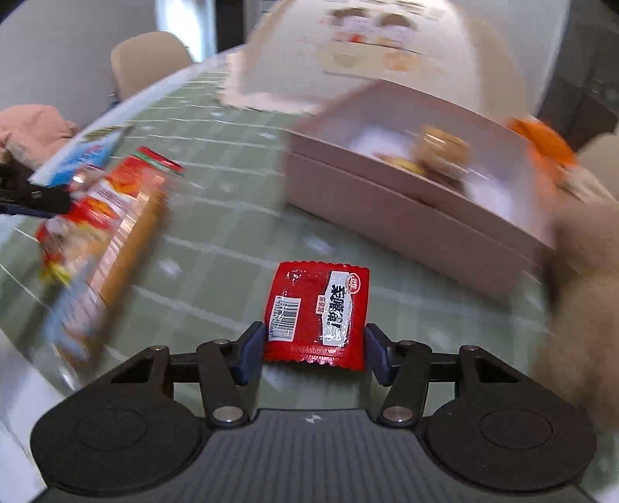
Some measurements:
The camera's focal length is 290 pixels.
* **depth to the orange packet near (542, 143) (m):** 0.253
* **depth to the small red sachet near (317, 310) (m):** 0.139
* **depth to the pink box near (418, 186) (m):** 0.167
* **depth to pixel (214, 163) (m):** 0.278
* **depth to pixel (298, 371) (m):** 0.156
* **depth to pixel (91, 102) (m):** 1.376
